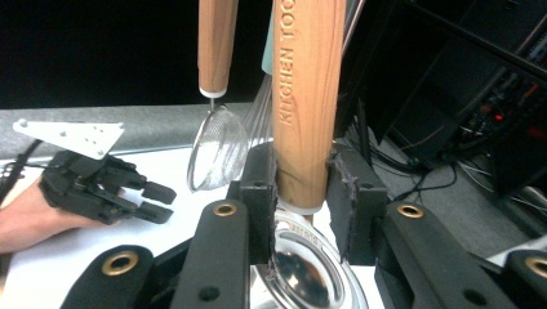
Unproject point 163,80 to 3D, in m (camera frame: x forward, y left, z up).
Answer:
(0.885, 0.346, 0.237)

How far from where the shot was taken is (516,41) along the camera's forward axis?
3.546 ft

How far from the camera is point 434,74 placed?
1360 mm

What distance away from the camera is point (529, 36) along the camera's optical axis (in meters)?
1.047

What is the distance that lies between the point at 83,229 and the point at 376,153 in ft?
4.850

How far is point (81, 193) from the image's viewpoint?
29.2cm

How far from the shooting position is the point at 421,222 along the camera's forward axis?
0.067 m

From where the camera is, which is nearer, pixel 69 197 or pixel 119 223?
pixel 69 197

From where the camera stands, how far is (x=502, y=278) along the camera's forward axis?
0.061 meters

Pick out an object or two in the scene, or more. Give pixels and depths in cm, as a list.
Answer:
- ladle (308, 102): 9.0 cm

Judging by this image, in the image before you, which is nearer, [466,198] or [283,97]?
[283,97]

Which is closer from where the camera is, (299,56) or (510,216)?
(299,56)

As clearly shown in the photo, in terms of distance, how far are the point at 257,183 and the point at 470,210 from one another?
5.765 ft

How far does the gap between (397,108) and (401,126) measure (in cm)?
23.0

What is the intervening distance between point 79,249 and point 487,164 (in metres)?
2.160

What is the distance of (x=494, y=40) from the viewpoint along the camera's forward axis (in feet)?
3.749

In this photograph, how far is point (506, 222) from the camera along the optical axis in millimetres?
1458

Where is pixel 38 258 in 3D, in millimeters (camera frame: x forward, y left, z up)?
(328, 277, -122)
